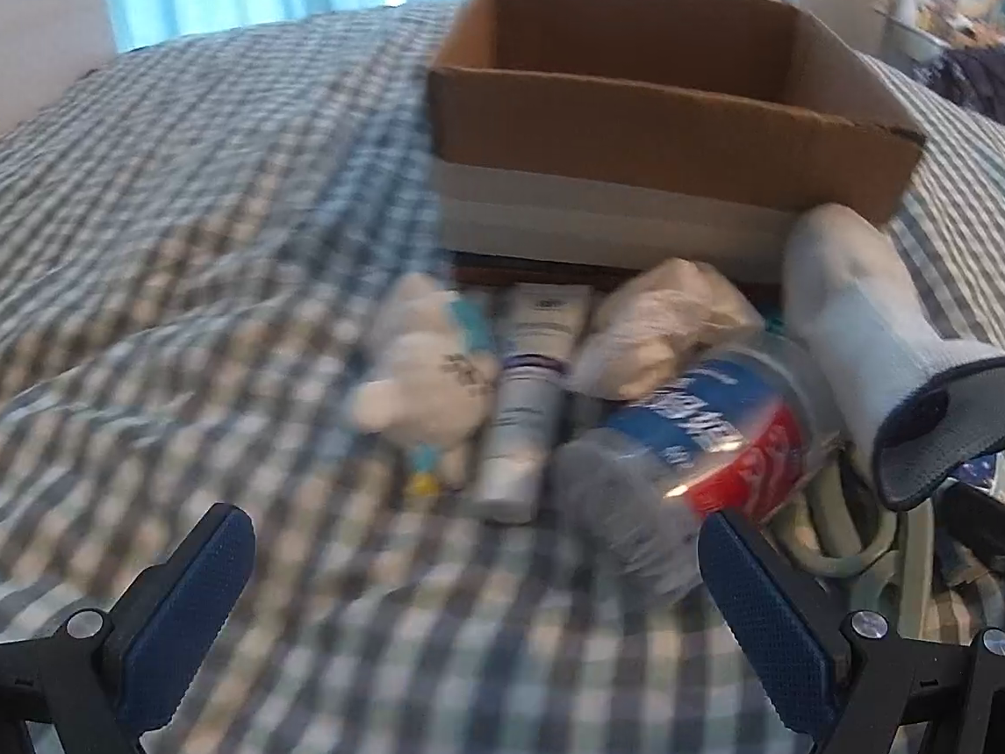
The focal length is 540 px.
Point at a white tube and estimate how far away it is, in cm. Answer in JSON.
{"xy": [541, 331], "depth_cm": 22.4}
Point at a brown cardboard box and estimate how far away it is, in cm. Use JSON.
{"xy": [615, 121], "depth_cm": 18.0}
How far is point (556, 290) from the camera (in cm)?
24.3
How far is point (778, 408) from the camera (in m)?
0.149
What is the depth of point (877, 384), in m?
0.117
